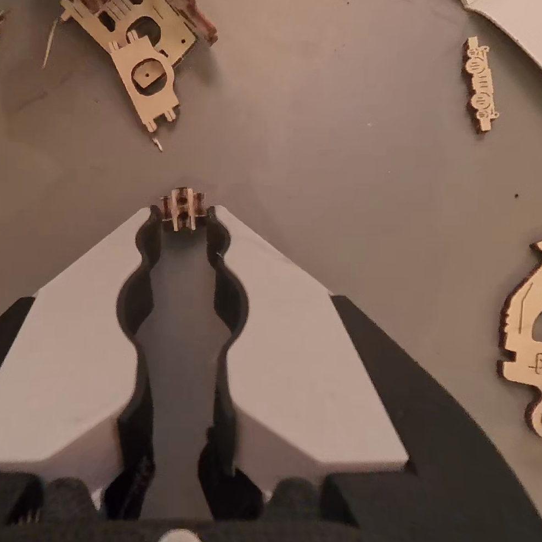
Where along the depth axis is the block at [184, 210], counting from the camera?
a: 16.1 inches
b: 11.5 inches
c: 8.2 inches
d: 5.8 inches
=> d
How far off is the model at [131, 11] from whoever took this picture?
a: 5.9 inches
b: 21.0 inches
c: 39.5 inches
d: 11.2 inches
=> a
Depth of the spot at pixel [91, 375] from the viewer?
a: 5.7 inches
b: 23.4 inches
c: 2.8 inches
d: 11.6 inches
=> c
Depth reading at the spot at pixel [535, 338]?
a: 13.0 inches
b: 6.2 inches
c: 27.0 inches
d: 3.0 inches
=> b
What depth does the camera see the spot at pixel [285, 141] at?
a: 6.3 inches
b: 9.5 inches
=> a
